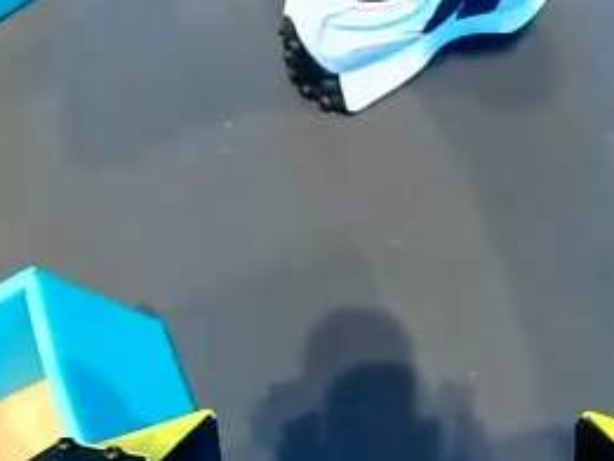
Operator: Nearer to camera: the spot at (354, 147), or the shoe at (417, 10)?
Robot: the shoe at (417, 10)
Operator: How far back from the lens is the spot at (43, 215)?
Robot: 37.4 centimetres
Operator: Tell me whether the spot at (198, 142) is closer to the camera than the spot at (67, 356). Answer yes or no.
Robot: no
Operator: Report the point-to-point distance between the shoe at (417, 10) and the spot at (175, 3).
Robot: 24.6 centimetres
